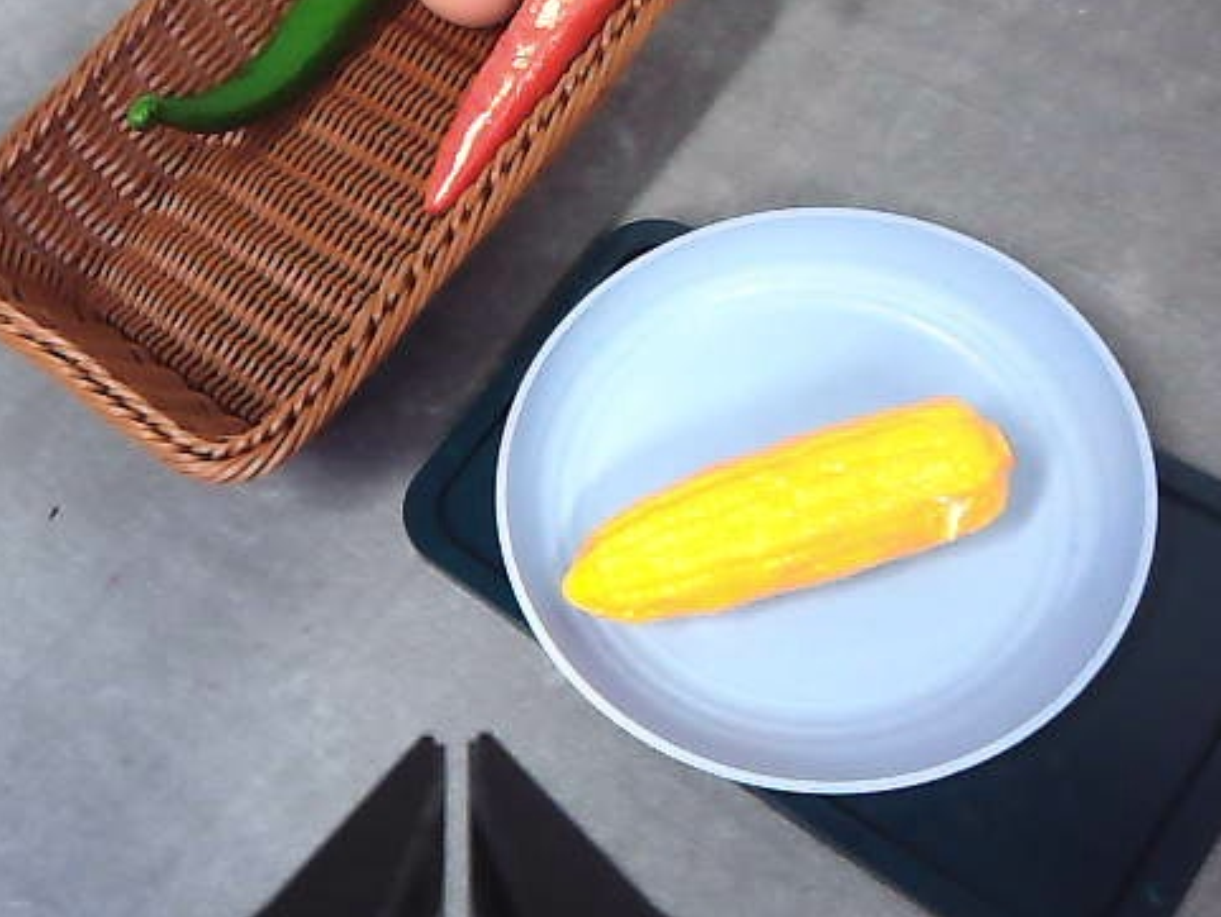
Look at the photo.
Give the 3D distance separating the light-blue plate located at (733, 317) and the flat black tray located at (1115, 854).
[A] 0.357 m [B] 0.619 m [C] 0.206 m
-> [C] 0.206 m
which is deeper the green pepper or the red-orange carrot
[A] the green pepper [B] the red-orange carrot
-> [A] the green pepper
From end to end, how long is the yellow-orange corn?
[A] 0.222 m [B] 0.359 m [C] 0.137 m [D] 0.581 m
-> [C] 0.137 m
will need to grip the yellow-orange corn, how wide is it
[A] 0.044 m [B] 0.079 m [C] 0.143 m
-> [A] 0.044 m
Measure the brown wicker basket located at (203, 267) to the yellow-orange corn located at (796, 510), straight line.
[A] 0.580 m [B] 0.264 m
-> [B] 0.264 m
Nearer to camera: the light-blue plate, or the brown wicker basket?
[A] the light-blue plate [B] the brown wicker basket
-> [A] the light-blue plate
